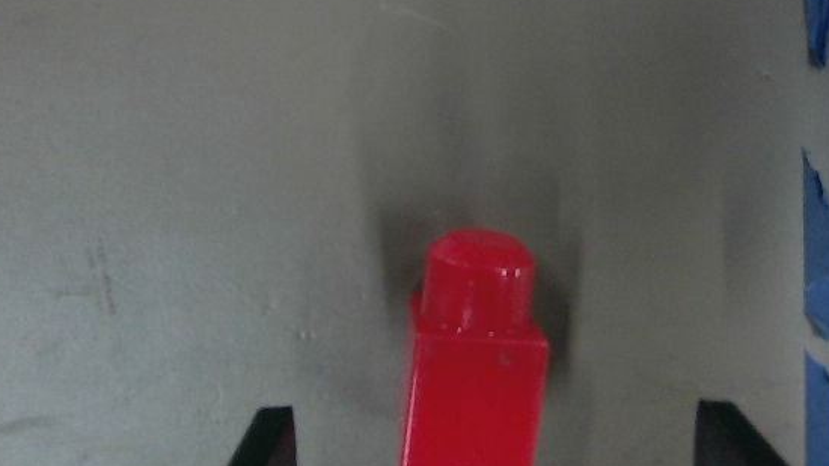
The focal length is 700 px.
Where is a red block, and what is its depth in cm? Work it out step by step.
Location: (478, 370)
Endpoints: (414, 355), (546, 365)
Span in pixels = sqrt((546 - 414)^2 + (365 - 355)^2) = 132 px
Physical span ≈ 3.0 cm
Distance = focal length * physical span / span in pixels = 700 * 3.0 / 132 = 15.9 cm
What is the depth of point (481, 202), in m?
0.19
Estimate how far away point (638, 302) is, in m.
0.19
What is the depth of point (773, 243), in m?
0.20
